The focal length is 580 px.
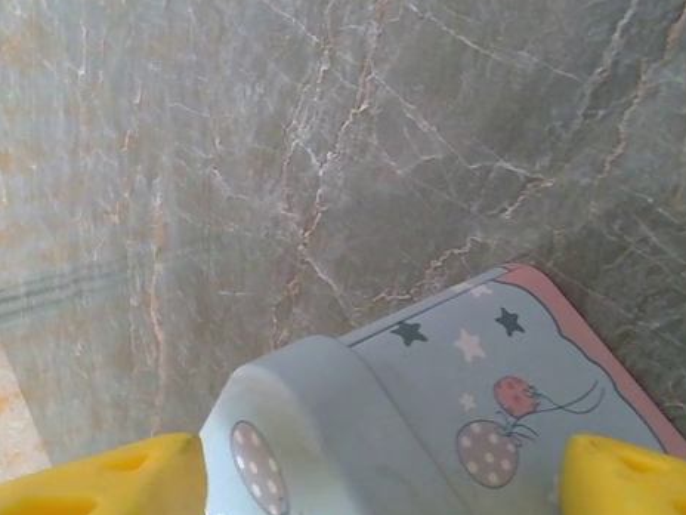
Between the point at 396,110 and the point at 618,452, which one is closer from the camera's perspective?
the point at 618,452

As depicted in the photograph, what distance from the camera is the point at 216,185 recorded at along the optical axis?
0.24 metres

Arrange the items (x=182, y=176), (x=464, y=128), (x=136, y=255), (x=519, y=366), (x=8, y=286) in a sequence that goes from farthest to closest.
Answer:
1. (x=8, y=286)
2. (x=136, y=255)
3. (x=182, y=176)
4. (x=464, y=128)
5. (x=519, y=366)

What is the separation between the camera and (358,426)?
3.38 inches

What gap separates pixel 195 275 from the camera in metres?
0.27

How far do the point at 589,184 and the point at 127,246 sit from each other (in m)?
0.27

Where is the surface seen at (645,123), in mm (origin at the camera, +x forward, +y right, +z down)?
(108, 59, -26)

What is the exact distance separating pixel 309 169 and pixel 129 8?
135 millimetres

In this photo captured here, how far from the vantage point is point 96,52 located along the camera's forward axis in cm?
29.6

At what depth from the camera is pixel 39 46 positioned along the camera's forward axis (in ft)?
1.17

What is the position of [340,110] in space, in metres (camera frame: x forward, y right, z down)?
(0.172, -0.001, -0.044)

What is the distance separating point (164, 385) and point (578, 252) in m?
0.27

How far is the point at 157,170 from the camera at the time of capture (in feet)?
0.91

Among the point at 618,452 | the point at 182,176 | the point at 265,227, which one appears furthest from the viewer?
the point at 182,176

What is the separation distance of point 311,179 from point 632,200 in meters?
0.10

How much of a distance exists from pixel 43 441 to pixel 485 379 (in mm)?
692

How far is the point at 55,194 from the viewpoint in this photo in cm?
40.6

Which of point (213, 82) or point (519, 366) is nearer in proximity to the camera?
point (519, 366)

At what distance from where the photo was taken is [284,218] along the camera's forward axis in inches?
8.18

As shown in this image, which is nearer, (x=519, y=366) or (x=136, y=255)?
(x=519, y=366)

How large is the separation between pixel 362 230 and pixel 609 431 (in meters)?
0.09

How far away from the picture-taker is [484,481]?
3.46 inches

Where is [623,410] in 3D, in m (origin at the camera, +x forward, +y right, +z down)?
(0.112, 0.056, 0.031)
